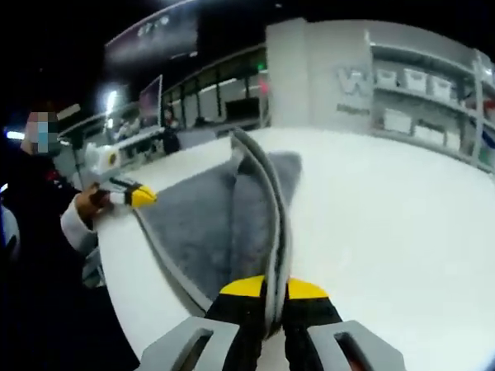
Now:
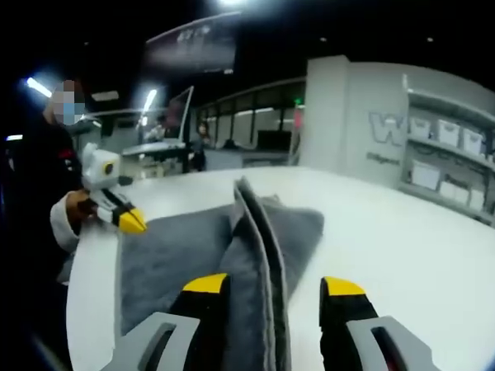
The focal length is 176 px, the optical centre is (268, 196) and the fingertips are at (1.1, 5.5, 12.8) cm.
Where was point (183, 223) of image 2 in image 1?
[186, 185]
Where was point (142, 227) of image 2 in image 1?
[152, 198]
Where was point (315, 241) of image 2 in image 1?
[298, 177]
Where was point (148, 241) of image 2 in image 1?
[163, 206]
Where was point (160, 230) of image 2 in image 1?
[169, 196]
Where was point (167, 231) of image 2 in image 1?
[175, 195]
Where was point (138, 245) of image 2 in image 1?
[155, 210]
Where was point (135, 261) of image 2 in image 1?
[159, 221]
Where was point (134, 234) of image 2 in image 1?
[148, 205]
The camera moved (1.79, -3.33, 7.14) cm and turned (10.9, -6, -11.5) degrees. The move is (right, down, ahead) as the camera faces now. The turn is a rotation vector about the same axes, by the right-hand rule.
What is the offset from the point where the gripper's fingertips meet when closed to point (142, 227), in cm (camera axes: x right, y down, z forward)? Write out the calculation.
In image 1: (152, 198)
Lens distortion: too large to triangulate
Depth by eye ≈ 24.3 cm
Right of the camera ≈ -21.8 cm
Down from the camera ≈ 5.2 cm
From the fingertips = (right, down, depth) - fingertips = (-21.8, 5.2, 24.3) - (1.1, 5.5, 12.8) = (-22.9, -0.3, 11.5) cm
Between the fingers? no
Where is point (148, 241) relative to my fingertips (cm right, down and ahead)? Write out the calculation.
In image 1: (163, 206)
Lens distortion: too large to triangulate
Depth by eye ≈ 21.1 cm
Right of the camera ≈ -17.8 cm
Down from the camera ≈ 6.7 cm
From the fingertips = (right, down, depth) - fingertips = (-17.8, 6.7, 21.1) - (1.1, 5.5, 12.8) = (-18.9, 1.2, 8.3) cm
Between the fingers? no
